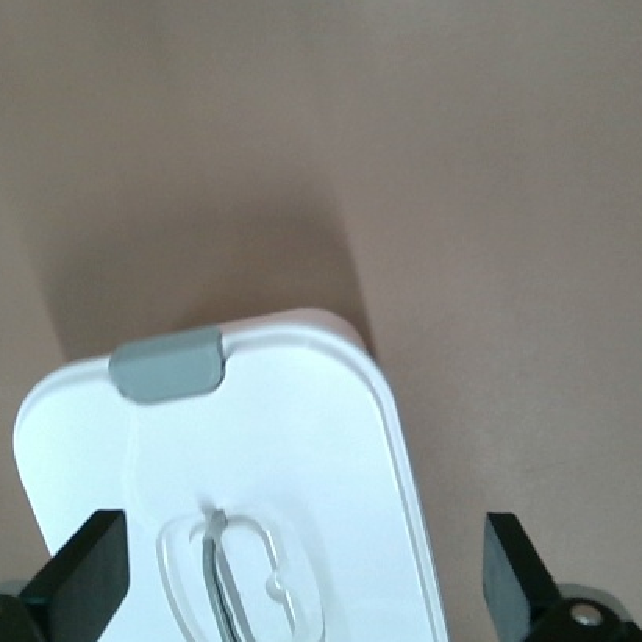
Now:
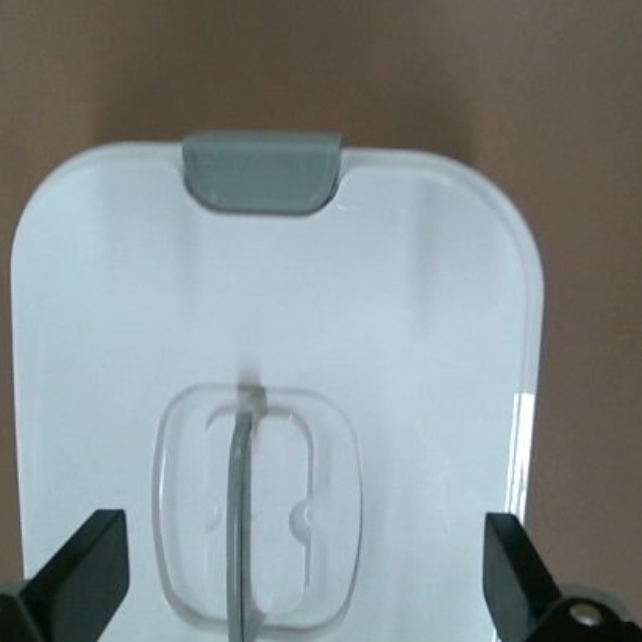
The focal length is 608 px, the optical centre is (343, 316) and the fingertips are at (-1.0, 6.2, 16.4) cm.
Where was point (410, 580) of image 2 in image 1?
[362, 611]
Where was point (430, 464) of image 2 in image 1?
[350, 534]
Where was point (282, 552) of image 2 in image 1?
[267, 611]
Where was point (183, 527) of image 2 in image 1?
[196, 610]
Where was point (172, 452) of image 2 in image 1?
[171, 563]
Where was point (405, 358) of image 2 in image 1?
[310, 470]
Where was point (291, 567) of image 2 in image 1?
[277, 619]
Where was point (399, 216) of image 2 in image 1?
[274, 379]
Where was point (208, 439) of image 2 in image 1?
[192, 550]
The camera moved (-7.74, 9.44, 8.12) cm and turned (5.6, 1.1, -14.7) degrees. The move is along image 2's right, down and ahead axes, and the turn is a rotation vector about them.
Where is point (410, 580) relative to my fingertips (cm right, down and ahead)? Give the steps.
In image 1: (362, 611)
Lens distortion: small
With the camera's turn undone = (362, 611) rotated by (-5.6, -1.1, 14.7) degrees = (264, 681)
Disparity in x = 264 - 410 = -146 px
Pixels from centre = 264 - 343 = -79 px
Depth = (focal length × move right - pixels from centre × move ahead) / disparity = (608 × (-7.74) - (-79) × 8.12) / (-146) = (-4705.92 - (-641.48)) / (-146) = -4064.44 / (-146) = 27.8 cm
Right of the camera = (x - centre x) × depth / focal length = (410 - 343) × 27.8 / 608 = 3.1 cm
Down from the camera = (y - centre y) × depth / focal length = (580 - 316) × 27.8 / 608 = 12.1 cm
Offset = (right, down, depth) - fingertips = (3.1, 12.1, 27.8) - (-1.0, 6.2, 16.4) = (4.1, 5.9, 11.4) cm
Between the fingers? no
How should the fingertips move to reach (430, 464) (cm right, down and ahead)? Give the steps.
In image 1: (350, 534)
Lens distortion: small
With the camera's turn undone = (350, 534) rotated by (-5.6, -1.1, 14.7) degrees = (273, 596)
Disparity in x = 273 - 430 = -157 px
Pixels from centre = 273 - 343 = -70 px
Depth = (focal length × move right - pixels from centre × move ahead) / disparity = (608 × (-7.74) - (-70) × 8.12) / (-157) = (-4705.92 - (-568.4)) / (-157) = -4137.52 / (-157) = 26.4 cm
Right of the camera = (x - centre x) × depth / focal length = (430 - 343) × 26.4 / 608 = 3.8 cm
Down from the camera = (y - centre y) × depth / focal length = (464 - 316) × 26.4 / 608 = 6.4 cm
Offset = (right, down, depth) - fingertips = (3.8, 6.4, 26.4) - (-1.0, 6.2, 16.4) = (4.8, 0.2, 10.0) cm
Between the fingers? no
